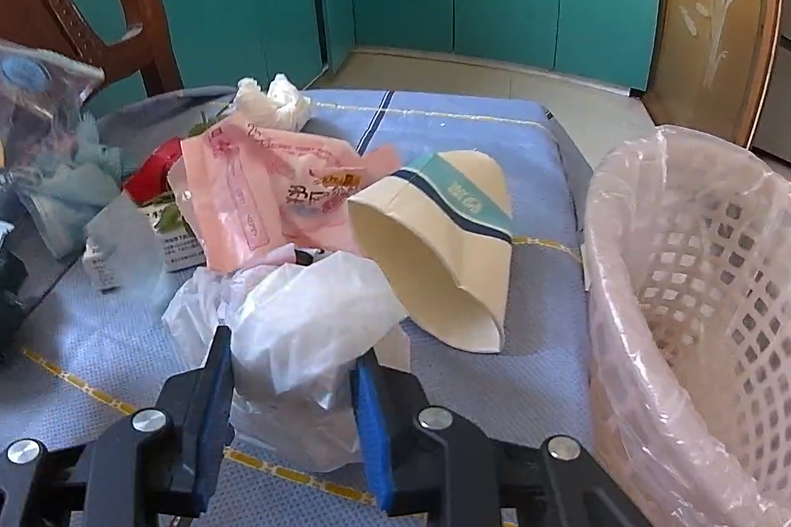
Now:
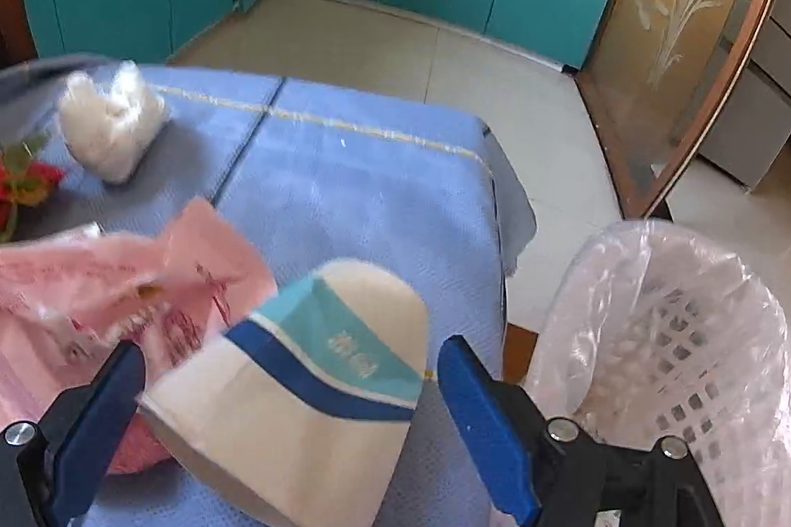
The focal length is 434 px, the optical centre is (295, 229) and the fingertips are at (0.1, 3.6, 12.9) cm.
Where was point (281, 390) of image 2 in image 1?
[429, 200]
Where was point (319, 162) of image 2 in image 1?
[428, 137]
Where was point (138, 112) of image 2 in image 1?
[294, 103]
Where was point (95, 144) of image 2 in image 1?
[265, 122]
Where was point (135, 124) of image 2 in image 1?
[293, 110]
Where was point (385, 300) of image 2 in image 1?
[478, 166]
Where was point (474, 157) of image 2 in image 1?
[539, 126]
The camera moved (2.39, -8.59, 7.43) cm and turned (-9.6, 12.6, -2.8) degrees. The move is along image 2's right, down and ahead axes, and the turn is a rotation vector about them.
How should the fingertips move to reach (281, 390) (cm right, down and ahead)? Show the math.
Match in image 1: (429, 200)
Lens distortion: small
Without the rotation = (429, 200) rotated by (9.6, -12.6, 2.8) degrees = (334, 132)
Disparity in y = 132 - 390 = -258 px
Pixels from centre = 132 - 229 = -97 px
Depth = (focal length * move down - pixels from centre * move ahead) / disparity = (434 * (-8.59) - (-97) * 7.43) / (-258) = (-3728.06 - (-720.71)) / (-258) = -3007.35 / (-258) = 11.7 cm
Right of the camera ≈ -0.4 cm
Down from the camera ≈ 4.6 cm
From the fingertips = (right, down, depth) - fingertips = (-0.4, 4.6, 11.7) - (0.1, 3.6, 12.9) = (-0.5, 1.0, -1.2) cm
Between the fingers? yes
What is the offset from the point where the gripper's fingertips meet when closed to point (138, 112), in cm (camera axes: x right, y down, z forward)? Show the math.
Match in image 1: (294, 103)
Lens distortion: small
Without the rotation = (294, 103) rotated by (9.6, -12.6, 2.8) degrees = (202, 12)
Disparity in y = 12 - 112 = -100 px
Pixels from centre = 12 - 229 = -217 px
Depth = (focal length * move down - pixels from centre * move ahead) / disparity = (434 * (-8.59) - (-217) * 7.43) / (-100) = (-3728.06 - (-1612.31)) / (-100) = -2115.75 / (-100) = 21.2 cm
Right of the camera ≈ -8.3 cm
Down from the camera ≈ -6.2 cm
From the fingertips = (right, down, depth) - fingertips = (-8.3, -6.2, 21.2) - (0.1, 3.6, 12.9) = (-8.4, -9.8, 8.3) cm
Between the fingers? no
